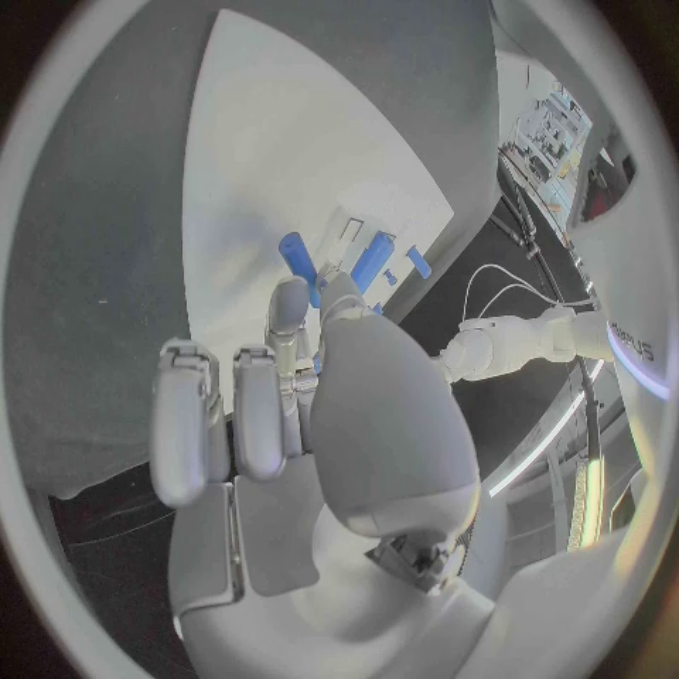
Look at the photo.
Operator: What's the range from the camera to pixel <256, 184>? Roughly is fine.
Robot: 4 inches
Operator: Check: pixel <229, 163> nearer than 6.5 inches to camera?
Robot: Yes
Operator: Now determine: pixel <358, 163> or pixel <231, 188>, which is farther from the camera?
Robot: Pixel <358, 163>
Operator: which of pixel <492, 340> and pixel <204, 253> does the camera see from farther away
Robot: Pixel <492, 340>
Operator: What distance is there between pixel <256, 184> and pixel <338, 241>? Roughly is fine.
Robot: 3 inches
